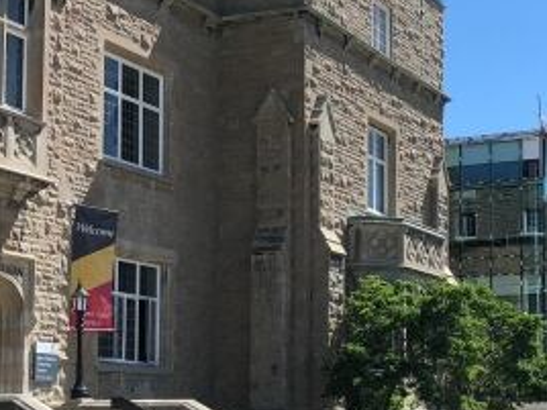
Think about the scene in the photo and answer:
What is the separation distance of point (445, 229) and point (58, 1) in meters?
13.7

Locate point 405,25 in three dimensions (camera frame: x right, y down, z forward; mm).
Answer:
(3326, -4530, 33553)

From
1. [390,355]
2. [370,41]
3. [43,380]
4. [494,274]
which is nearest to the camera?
[43,380]

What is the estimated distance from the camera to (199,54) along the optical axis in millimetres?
28205

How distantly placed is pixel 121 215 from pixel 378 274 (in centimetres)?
629

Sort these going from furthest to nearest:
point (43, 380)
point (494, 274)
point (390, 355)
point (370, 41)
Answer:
point (494, 274) > point (370, 41) > point (390, 355) > point (43, 380)

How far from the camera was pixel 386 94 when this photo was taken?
105 feet

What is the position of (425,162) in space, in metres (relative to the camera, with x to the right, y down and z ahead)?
(3.90, -1.10, 33.99)

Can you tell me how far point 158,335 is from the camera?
2613 cm

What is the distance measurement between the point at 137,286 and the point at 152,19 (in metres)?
5.28

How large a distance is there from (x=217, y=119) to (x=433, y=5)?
9460mm

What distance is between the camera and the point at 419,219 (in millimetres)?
33432

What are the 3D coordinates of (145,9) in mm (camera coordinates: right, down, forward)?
(-2461, -3812, 26413)

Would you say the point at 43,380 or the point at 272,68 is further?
the point at 272,68

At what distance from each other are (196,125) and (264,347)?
4814mm

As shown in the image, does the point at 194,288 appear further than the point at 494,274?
No

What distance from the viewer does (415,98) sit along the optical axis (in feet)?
111

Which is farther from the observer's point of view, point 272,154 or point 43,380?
point 272,154

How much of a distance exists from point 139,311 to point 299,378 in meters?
3.60

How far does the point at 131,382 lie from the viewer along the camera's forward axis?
81.8ft

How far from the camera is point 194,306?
1065 inches

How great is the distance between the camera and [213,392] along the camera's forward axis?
2736 centimetres

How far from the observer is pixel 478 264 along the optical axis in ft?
200
